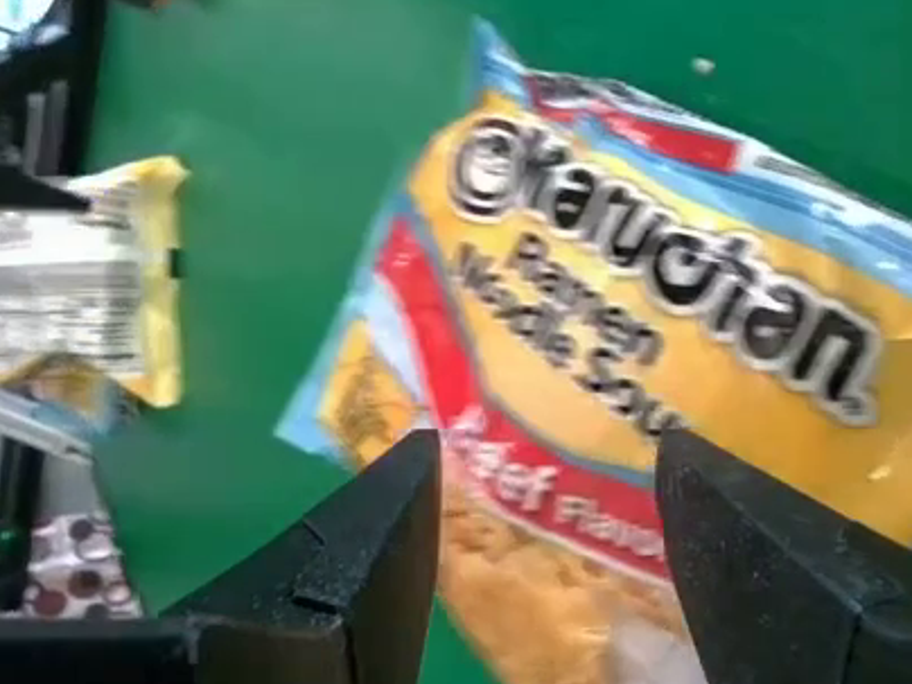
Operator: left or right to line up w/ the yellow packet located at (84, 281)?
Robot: left
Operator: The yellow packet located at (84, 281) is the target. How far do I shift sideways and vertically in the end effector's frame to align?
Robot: left 202 millimeters; down 35 millimeters
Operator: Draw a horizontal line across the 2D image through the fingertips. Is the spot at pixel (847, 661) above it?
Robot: no
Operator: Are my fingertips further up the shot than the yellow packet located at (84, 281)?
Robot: no
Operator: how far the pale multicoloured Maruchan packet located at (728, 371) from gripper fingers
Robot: ~36 millimeters
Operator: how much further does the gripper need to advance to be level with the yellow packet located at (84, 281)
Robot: ~235 millimeters
